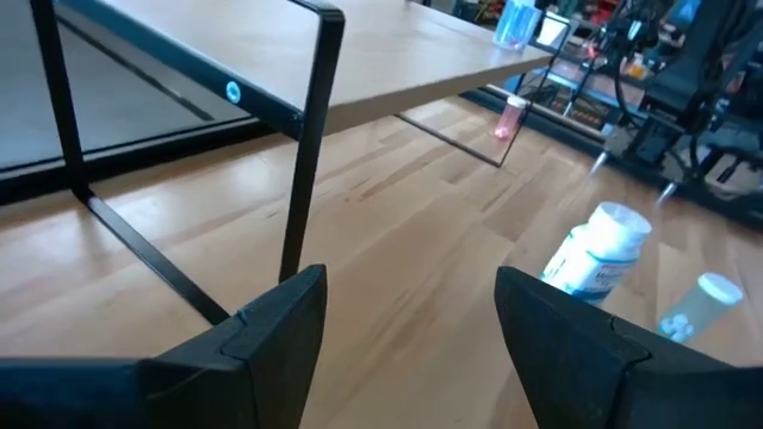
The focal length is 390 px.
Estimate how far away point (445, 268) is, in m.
0.313
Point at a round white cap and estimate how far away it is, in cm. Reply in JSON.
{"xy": [717, 285], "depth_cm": 27.8}
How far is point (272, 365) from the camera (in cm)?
6.5
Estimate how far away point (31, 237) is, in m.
0.237
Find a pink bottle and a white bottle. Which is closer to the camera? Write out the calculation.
Pink bottle: pixel (504, 131), depth: about 59.6 cm
White bottle: pixel (594, 260), depth: about 28.3 cm
Comparison: 28.3 < 59.6
Closer: white bottle
